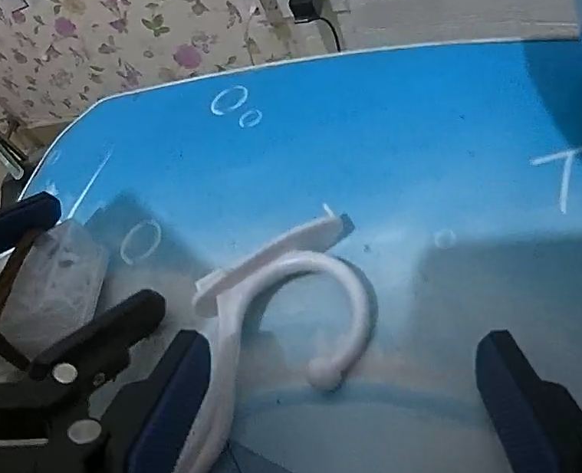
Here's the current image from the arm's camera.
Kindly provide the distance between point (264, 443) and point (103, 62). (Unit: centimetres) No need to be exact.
105 centimetres

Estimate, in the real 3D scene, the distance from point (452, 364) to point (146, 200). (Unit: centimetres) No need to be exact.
15 centimetres

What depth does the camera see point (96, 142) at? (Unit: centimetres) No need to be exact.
26 centimetres

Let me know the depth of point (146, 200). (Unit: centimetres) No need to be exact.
21 centimetres

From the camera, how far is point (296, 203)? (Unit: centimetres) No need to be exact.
18 centimetres

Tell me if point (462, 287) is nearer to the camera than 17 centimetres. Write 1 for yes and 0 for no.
1

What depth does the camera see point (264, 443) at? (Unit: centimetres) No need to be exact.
14 centimetres

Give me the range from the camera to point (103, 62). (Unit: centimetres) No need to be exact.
98 centimetres

